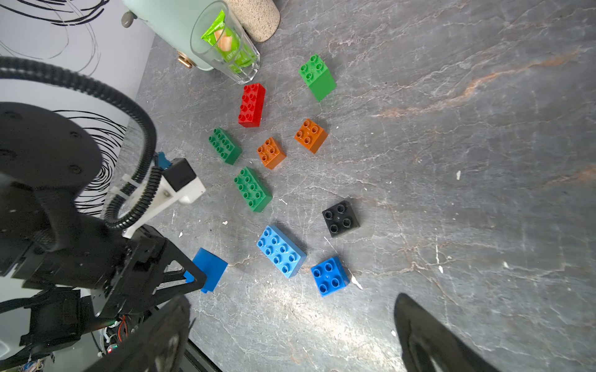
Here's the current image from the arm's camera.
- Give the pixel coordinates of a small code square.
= not found
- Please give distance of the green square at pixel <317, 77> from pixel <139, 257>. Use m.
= 0.267
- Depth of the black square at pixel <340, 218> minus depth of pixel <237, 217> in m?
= -0.101
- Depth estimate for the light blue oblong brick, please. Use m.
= 0.270
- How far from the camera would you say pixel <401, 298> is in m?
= 0.091
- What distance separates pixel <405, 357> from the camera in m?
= 0.087
